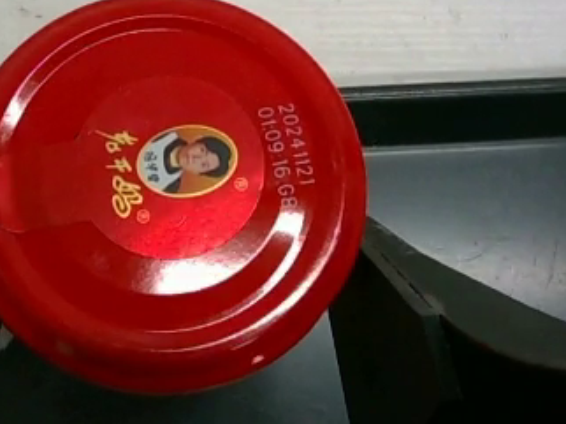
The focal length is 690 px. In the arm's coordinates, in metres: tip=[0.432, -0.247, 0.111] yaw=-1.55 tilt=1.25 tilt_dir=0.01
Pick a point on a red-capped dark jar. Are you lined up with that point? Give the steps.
Red-capped dark jar: pixel (159, 183)
Where the gripper would land if lowered straight down: (165, 218)
Gap right in the image ≈ -0.002 m
Gap up in the image ≈ -0.006 m (measured parallel to the ground, though from here the point appears above the landing spot)
Image right, in the arm's axes = (cos(yaw), sin(yaw)) = (cos(-1.55), sin(-1.55)) = (0.021, -1.000)
Image up, in the arm's axes = (-sin(yaw), cos(yaw)) = (1.000, 0.021)
Move = gap right × image right + gap up × image up = -0.002 × (0.021, -1.000) + (-0.006) × (1.000, 0.021) = (-0.006, 0.002) m
New position = tip + move = (0.432, -0.247) + (-0.006, 0.002) = (0.426, -0.245) m
Distance to move = √((-0.006)² + 0.002²) = 0.006 m
Lined up (within 0.02 m)? 0.006 < 0.02, so yes
